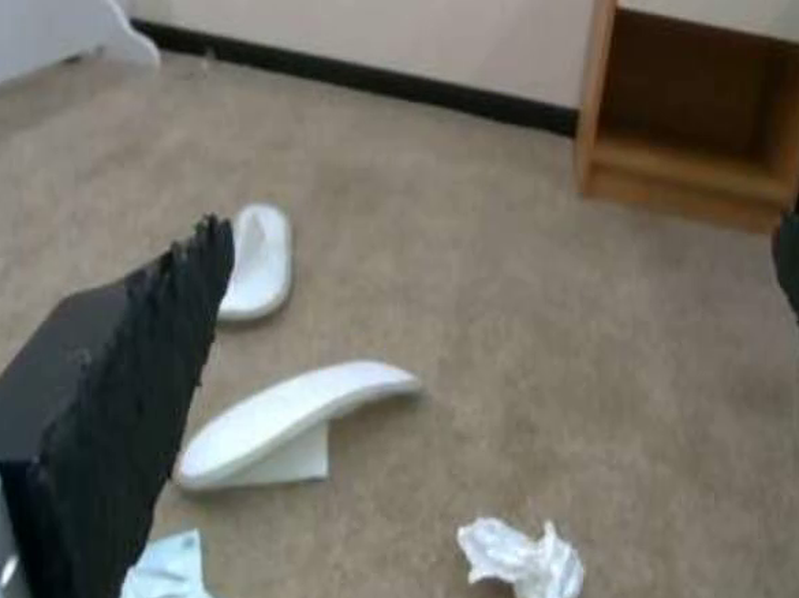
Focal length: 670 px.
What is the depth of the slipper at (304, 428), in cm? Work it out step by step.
True size: about 24.7 cm
Endpoints: (180, 487), (415, 377)
Apparent size = sqrt((415 - 180)^2 + (487 - 377)^2) = 259 px
Depth = focal length * true size / apparent size = 670 * 24.7 / 259 = 63.9 cm
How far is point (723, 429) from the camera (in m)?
0.787
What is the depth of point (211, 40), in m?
1.651
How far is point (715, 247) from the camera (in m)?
1.188
